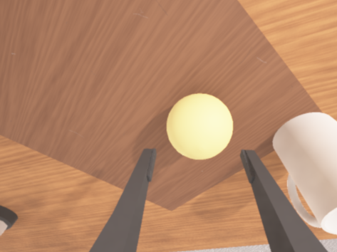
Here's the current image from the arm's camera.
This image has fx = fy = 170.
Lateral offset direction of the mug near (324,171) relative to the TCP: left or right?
Right.

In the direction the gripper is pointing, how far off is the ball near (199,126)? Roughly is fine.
~2 cm.

